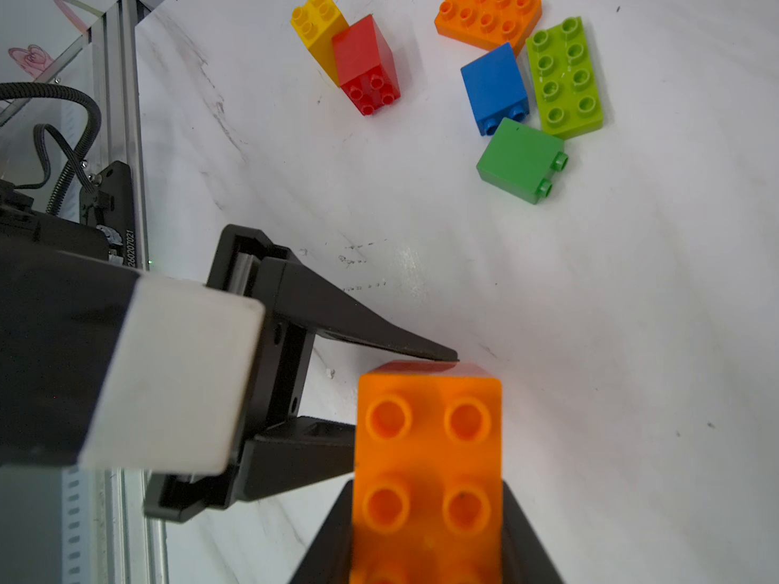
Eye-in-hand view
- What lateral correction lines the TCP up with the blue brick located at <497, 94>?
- right by 1.6 inches
